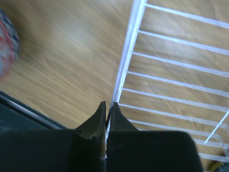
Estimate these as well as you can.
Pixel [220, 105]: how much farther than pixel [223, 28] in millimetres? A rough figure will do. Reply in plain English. Something like 64 mm.
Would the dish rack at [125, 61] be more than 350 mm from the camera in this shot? no
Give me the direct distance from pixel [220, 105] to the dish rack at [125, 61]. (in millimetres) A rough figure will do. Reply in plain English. Around 202 mm, point to point.
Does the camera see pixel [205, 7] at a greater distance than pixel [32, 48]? no
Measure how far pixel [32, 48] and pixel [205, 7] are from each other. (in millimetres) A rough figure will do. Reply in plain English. approx 259 mm
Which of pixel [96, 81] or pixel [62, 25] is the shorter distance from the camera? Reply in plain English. Pixel [62, 25].
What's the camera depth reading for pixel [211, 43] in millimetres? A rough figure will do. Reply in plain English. Its depth is about 209 mm.
